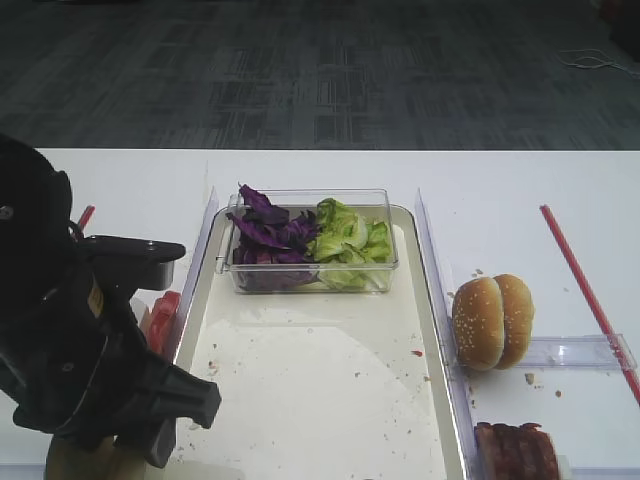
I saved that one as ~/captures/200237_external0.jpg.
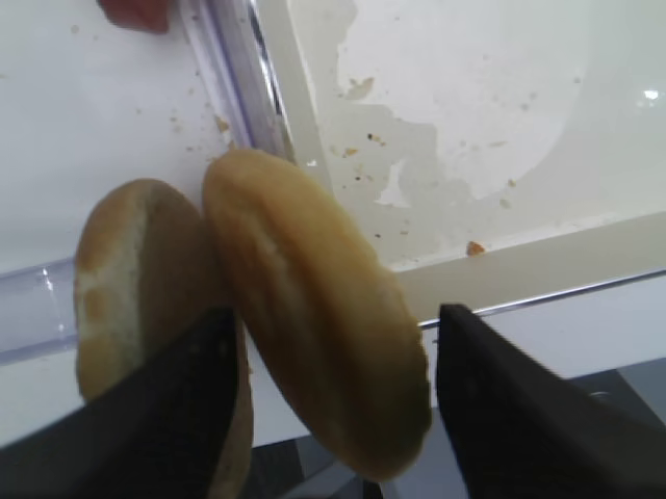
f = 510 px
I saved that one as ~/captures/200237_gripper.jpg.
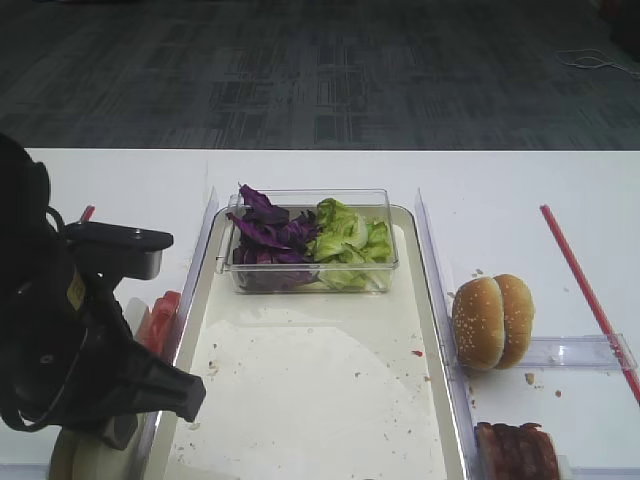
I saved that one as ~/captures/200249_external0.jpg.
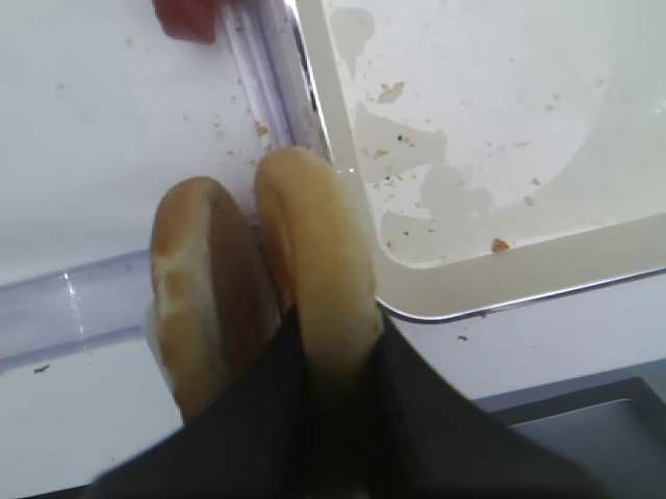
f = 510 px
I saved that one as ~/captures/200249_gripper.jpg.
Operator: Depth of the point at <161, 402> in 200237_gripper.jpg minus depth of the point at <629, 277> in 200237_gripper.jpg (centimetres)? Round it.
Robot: Roughly -10 centimeters.
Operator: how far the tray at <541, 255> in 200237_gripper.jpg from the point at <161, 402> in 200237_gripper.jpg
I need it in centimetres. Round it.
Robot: approx 15 centimeters
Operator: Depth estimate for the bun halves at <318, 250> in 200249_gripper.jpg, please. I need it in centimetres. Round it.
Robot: Its depth is about 9 centimeters.
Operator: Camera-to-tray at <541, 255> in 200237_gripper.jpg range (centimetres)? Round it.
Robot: 19 centimeters from the camera.
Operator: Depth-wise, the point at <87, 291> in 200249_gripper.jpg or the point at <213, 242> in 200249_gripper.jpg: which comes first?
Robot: The point at <213, 242> in 200249_gripper.jpg is nearer the lens.
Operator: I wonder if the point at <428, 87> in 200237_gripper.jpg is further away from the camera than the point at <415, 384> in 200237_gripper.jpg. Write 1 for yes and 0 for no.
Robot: 1
